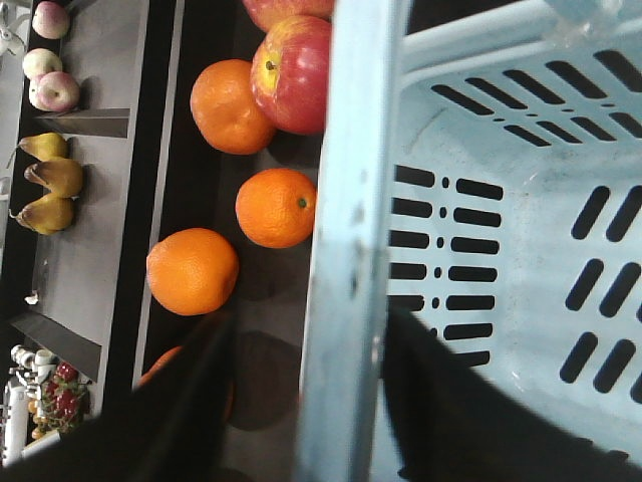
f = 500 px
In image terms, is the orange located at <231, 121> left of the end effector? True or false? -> true
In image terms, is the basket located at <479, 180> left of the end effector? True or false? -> false
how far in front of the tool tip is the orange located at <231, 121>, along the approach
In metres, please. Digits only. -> 0.369
